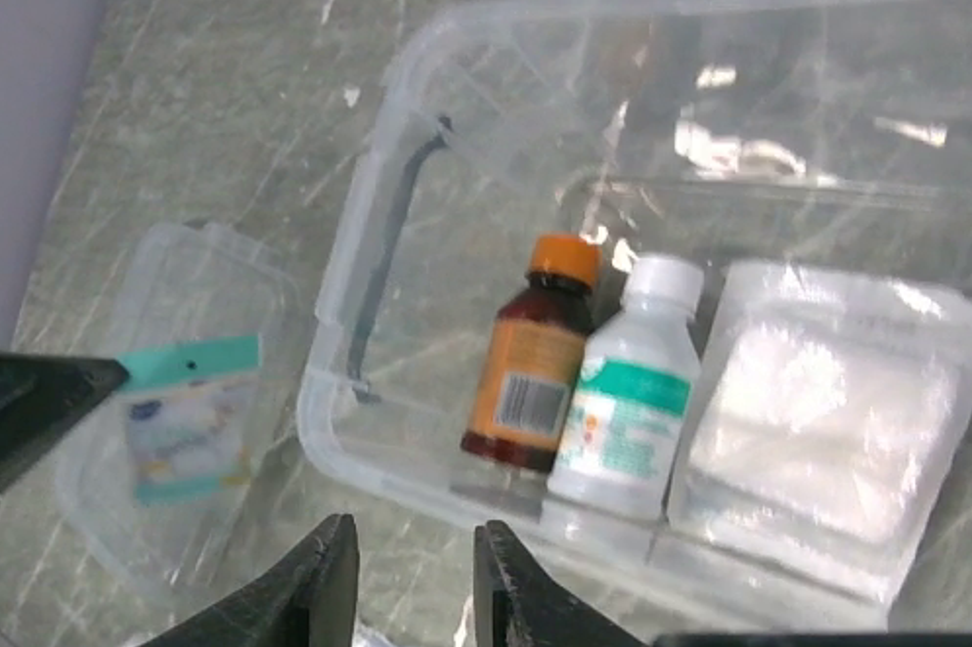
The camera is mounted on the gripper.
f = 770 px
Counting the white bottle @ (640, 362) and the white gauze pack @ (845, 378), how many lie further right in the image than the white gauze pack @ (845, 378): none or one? none
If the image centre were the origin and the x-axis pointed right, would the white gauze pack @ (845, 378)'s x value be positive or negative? positive
